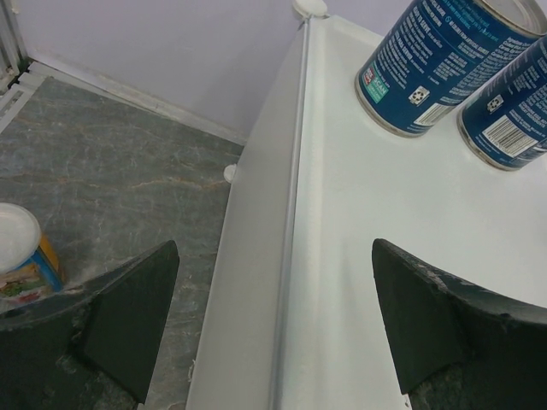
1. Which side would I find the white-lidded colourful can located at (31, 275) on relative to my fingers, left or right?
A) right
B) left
B
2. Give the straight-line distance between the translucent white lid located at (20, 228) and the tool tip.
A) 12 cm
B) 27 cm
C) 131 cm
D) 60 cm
B
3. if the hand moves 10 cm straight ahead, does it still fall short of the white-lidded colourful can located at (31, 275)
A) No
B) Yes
A
